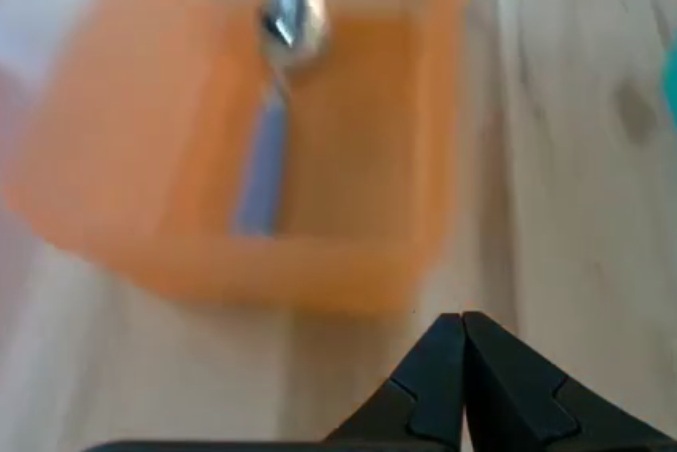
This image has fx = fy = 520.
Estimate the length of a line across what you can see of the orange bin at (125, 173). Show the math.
Physical size ~ 14.2 cm
Opposite edges: (36, 111), (454, 137)
Size in pixels = sqrt((454 - 36)**2 + (137 - 111)**2) = 419 px
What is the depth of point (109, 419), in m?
0.175
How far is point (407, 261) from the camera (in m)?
0.146
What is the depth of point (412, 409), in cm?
6.4
